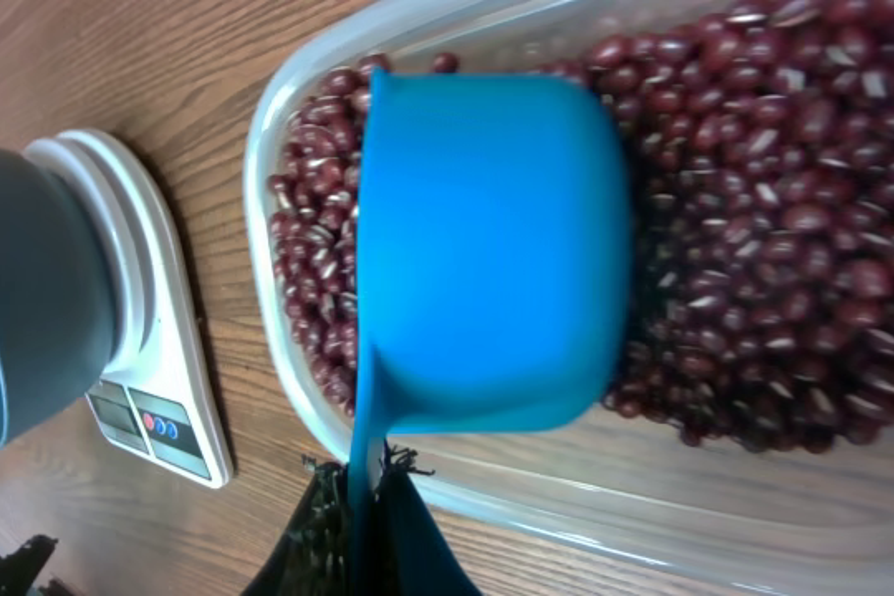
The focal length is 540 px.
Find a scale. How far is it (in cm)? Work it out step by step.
Location: (151, 399)
Opposite edges: (84, 130), (170, 470)
Size in pixels = √((170 − 84)² + (470 − 130)²) = 351 px
Actual size ≈ 21.8 cm
Depth = focal length × actual size ÷ size in pixels = 540 × 21.8 ÷ 351 = 33.5 cm
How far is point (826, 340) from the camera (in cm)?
10.2
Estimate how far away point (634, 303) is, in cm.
12.5
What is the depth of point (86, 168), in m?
0.279
